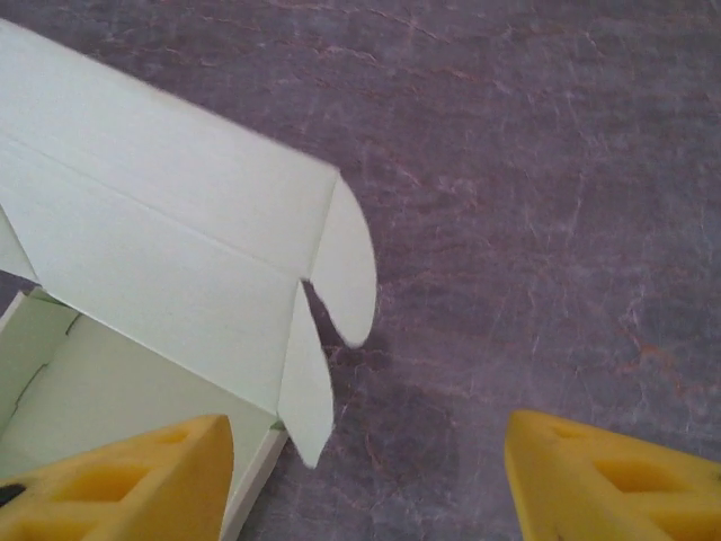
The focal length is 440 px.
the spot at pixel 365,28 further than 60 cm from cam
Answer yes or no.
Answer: No
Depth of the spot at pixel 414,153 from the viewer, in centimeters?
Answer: Somewhere near 28.8 cm.
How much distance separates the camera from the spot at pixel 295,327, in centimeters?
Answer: Around 15.1 cm.
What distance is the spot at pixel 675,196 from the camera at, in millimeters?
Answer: The spot at pixel 675,196 sits about 266 mm away.
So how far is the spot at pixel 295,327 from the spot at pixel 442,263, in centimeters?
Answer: Around 13.6 cm.
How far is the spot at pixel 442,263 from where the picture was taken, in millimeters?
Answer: About 265 mm.
